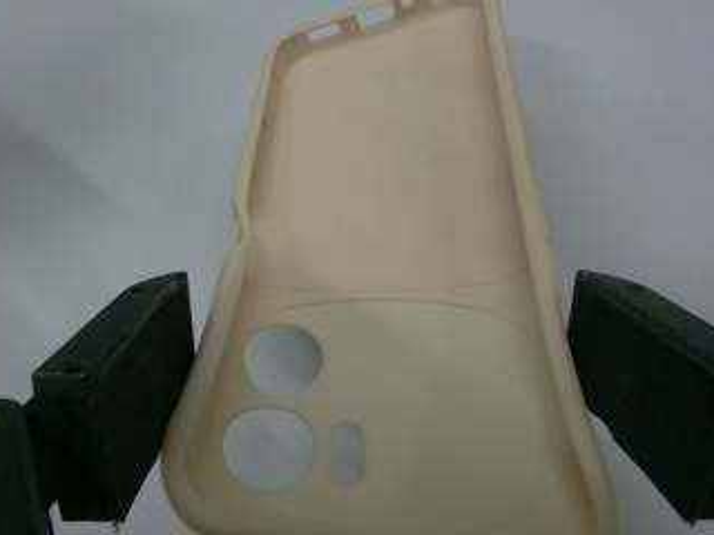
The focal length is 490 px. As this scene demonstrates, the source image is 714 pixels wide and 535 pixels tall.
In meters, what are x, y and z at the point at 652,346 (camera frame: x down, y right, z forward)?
(0.012, 0.043, 0.072)

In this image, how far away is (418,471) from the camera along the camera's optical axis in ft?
0.272

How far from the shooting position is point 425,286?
102 mm

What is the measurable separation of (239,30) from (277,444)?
200 mm

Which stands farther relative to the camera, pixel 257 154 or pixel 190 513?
pixel 257 154

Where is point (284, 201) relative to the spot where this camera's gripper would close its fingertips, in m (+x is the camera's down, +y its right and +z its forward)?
(-0.024, -0.024, 0.019)

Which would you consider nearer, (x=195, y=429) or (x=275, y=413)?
(x=195, y=429)

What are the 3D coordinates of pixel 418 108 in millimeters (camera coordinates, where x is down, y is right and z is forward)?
(-49, 19, 149)

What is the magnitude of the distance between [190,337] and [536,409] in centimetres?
6.5

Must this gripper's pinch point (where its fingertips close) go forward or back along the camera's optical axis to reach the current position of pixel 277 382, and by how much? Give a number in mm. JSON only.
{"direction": "forward", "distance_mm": 35}

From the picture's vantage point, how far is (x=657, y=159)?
16.5 centimetres

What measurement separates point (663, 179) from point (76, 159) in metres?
0.235

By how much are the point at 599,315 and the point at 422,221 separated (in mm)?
46

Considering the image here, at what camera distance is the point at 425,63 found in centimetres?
16.3

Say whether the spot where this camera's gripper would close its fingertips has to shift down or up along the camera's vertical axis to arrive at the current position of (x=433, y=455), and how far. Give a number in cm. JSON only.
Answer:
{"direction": "down", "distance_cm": 2.6}

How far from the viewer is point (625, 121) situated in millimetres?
174

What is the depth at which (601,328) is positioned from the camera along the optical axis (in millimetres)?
83

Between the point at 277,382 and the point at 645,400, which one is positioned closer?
the point at 645,400

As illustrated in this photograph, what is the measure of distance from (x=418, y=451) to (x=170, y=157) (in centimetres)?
17.1

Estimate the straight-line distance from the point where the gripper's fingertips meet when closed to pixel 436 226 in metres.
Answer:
0.021

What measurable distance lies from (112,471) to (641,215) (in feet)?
0.526

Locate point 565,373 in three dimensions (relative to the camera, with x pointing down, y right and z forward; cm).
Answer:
(1.9, 3.6, 8.6)

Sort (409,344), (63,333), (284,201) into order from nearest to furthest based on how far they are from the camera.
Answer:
(409,344) → (284,201) → (63,333)

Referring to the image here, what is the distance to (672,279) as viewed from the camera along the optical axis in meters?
0.146

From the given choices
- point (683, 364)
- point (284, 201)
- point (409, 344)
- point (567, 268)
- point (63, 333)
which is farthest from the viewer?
point (63, 333)

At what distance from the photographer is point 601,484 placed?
0.075 m

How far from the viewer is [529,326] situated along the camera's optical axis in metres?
0.094
